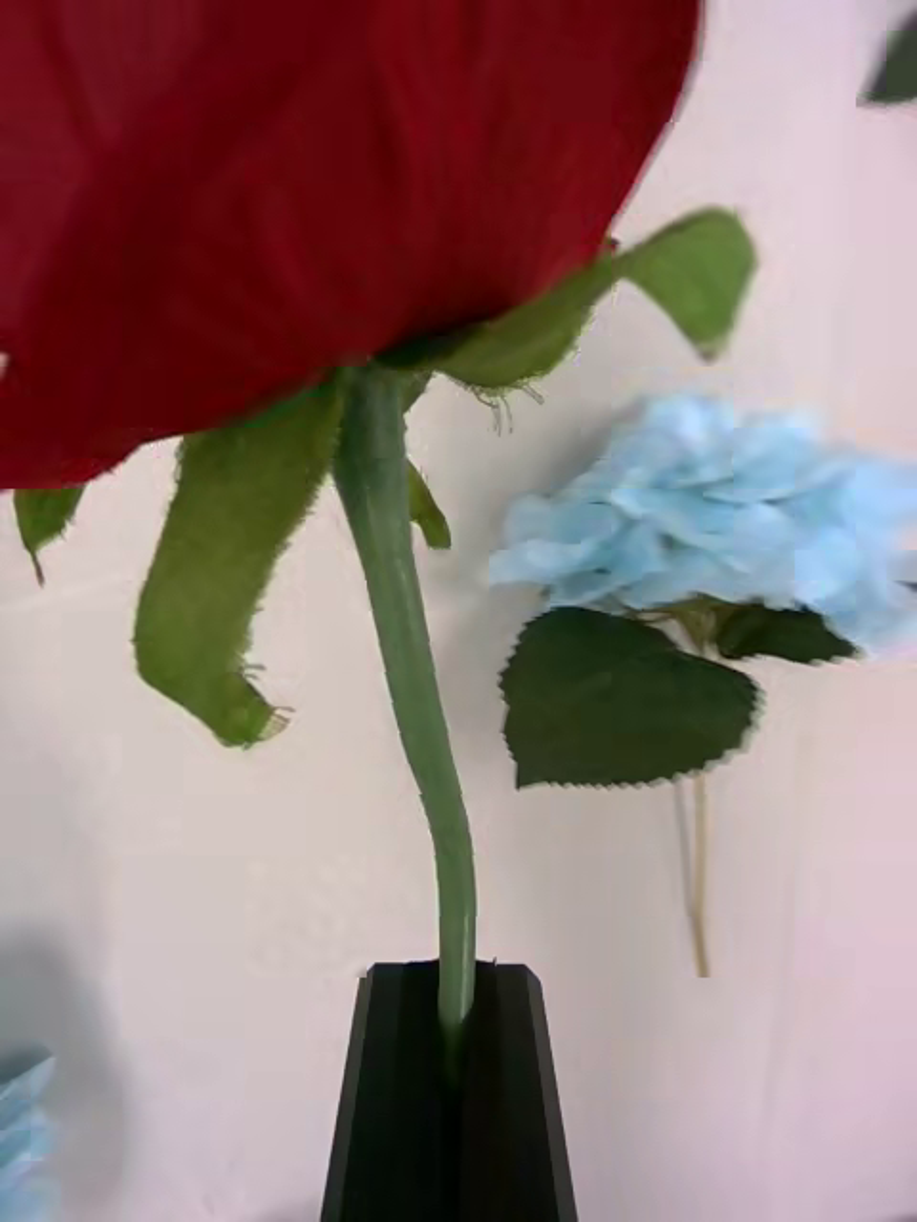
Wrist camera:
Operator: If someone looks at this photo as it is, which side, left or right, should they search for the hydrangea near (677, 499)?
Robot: right
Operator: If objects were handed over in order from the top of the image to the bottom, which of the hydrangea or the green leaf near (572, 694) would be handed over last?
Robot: the green leaf
